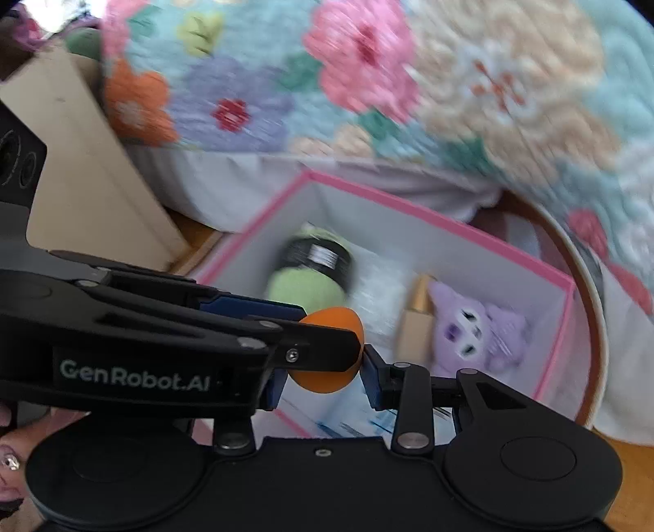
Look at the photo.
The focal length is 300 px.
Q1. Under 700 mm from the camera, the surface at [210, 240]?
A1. yep

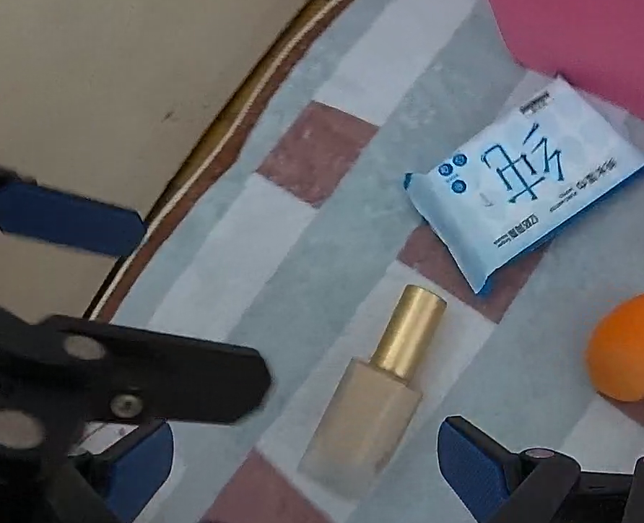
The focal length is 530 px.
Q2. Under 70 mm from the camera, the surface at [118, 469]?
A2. nope

